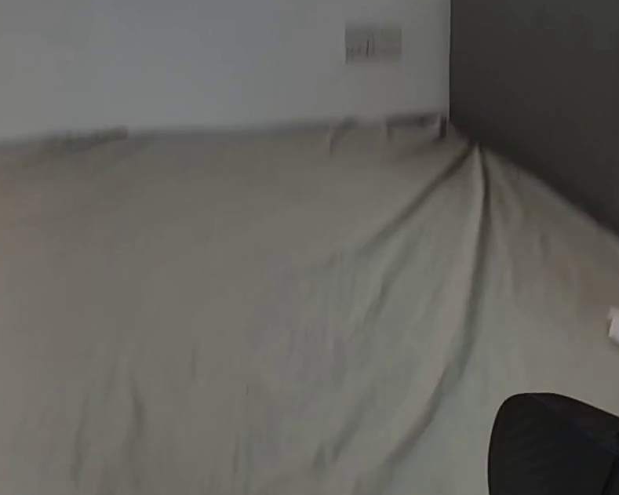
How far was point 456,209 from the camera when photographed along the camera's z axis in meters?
0.756

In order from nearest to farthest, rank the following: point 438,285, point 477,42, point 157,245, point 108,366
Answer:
point 108,366, point 438,285, point 157,245, point 477,42

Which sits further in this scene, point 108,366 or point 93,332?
point 93,332

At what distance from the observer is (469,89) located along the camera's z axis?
1147 millimetres

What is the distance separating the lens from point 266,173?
914 millimetres

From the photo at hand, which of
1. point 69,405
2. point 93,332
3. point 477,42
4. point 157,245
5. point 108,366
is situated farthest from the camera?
point 477,42

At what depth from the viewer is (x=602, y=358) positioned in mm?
434

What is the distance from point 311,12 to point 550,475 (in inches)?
51.37

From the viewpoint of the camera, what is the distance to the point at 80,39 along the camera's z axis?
1108mm

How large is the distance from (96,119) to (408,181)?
975 millimetres

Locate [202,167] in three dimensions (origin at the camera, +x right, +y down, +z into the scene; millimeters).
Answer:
(-238, -176, 959)

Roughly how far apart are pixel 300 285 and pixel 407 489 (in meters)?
0.302

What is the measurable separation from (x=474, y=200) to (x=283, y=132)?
588mm

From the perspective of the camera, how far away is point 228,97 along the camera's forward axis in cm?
126.1

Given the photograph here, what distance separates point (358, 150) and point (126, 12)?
785 millimetres

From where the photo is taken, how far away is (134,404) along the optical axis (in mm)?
397

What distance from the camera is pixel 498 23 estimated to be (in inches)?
36.22

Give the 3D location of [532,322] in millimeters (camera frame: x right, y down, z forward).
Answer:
(269, 95, 500)

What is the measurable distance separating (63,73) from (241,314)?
43.27 inches

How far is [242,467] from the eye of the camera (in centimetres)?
34.8

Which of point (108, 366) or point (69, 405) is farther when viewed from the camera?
point (108, 366)

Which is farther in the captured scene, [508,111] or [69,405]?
[508,111]

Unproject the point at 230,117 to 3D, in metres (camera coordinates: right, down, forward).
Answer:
(-0.236, -0.393, 1.293)
